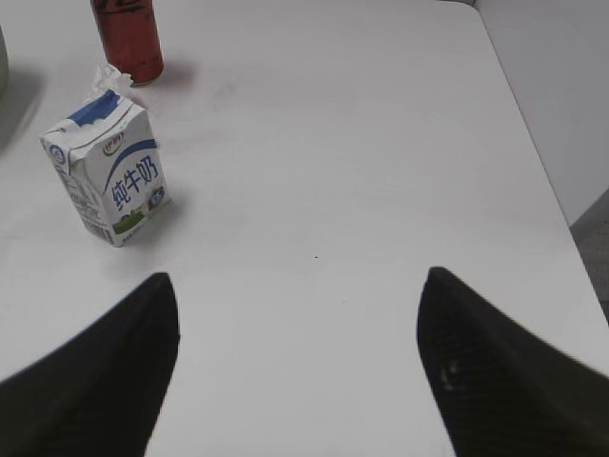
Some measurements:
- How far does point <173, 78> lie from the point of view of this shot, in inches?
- Close to 21.5 in.
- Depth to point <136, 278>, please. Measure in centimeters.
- I'd say 38.1 cm.
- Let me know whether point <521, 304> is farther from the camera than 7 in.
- Yes.
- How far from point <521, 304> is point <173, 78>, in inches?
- Approximately 17.1 in.
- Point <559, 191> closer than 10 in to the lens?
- No.
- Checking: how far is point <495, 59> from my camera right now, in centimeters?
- Roughly 61.3 cm from the viewpoint.
